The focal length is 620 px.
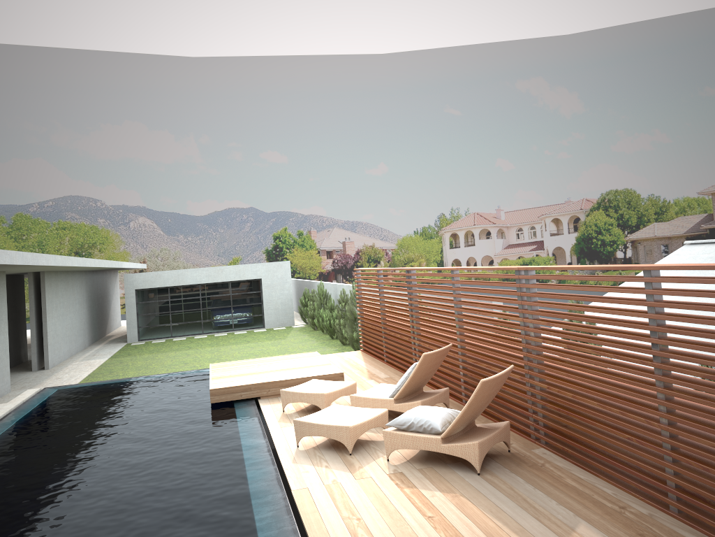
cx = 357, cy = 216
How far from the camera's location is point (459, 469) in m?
5.54

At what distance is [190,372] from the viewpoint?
479 inches

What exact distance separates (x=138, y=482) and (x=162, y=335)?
67.1 feet

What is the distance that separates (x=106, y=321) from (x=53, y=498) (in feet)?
83.5

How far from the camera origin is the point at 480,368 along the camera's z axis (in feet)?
24.0

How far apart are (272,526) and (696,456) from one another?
305cm

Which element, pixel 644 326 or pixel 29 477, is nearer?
pixel 644 326

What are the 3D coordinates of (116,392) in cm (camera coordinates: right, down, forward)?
(-417, 304, 1066)

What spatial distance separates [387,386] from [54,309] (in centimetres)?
1558

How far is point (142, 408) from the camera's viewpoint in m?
9.21

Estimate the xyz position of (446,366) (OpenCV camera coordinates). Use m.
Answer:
(1.23, 2.07, 8.53)

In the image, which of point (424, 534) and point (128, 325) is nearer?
point (424, 534)

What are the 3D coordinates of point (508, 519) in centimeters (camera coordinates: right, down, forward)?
(109, 218, 445)

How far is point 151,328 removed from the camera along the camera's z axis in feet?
83.0

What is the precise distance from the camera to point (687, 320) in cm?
402

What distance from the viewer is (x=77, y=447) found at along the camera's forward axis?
736 centimetres

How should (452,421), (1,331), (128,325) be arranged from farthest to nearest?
(128,325)
(1,331)
(452,421)

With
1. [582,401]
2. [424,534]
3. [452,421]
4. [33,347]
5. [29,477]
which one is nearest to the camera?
[424,534]

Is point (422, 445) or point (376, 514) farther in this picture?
point (422, 445)

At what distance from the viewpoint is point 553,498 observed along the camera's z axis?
4747mm

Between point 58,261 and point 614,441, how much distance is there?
43.3ft

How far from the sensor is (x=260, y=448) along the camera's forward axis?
22.0 feet

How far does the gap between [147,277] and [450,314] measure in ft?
65.3
